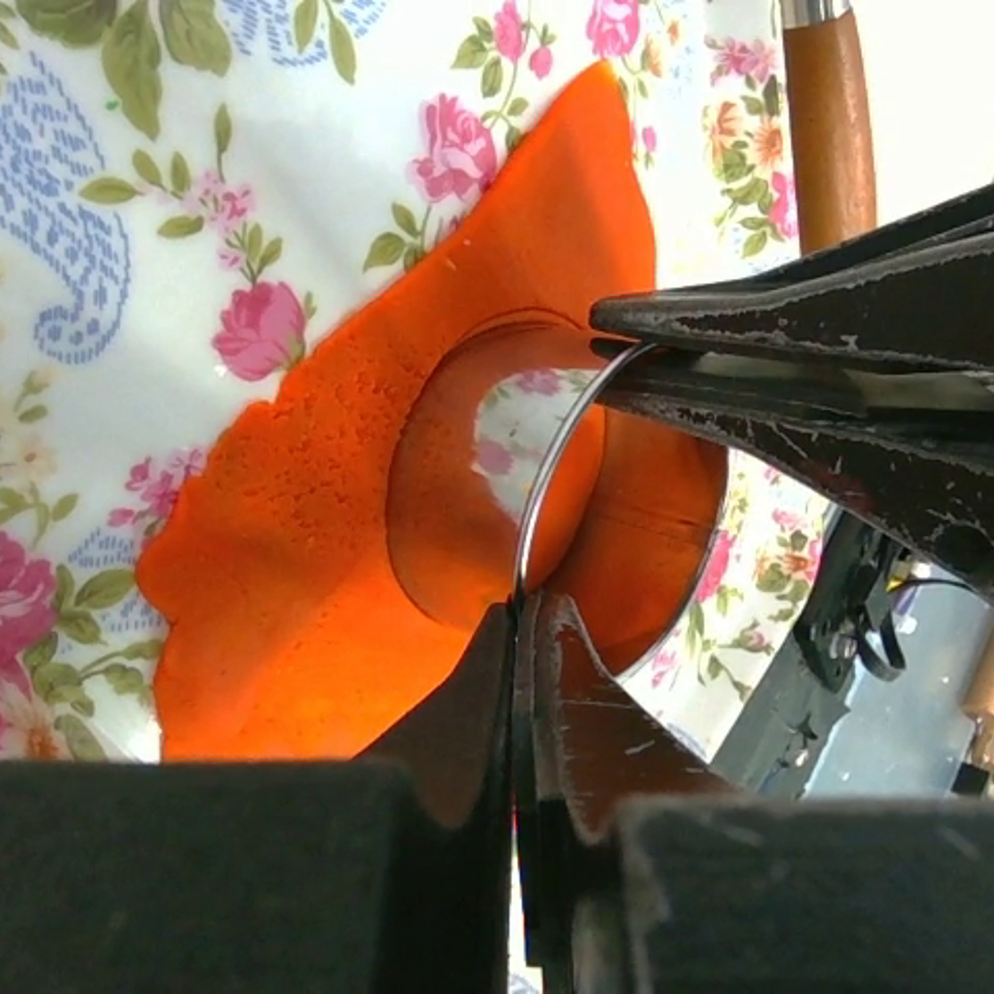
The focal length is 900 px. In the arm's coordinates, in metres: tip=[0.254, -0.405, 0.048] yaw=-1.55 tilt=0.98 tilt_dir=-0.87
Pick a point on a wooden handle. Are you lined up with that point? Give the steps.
Wooden handle: at (821, 46)
Going straight down, the gripper lands at: (436, 578)
Offset right in the picture ≈ 0.139 m
Offset up in the picture ≈ 0.103 m
Picture right, in the arm's axes = (cos(yaw), sin(yaw)) = (cos(-1.55), sin(-1.55)) = (0.021, -1.000)
Picture up, in the arm's axes = (-sin(yaw), cos(yaw)) = (1.000, 0.021)
Move = offset right · picture right + offset up · picture up = 0.139 · (0.021, -1.000) + 0.103 · (1.000, 0.021) = (0.106, -0.137) m
Target = tip + move = (0.254, -0.405) + (0.106, -0.137) = (0.360, -0.542) m
Length of the move = √(0.106² + (-0.137)²) = 0.173 m
Lined up (within 0.02 m)? 0.173 ≥ 0.02, so no
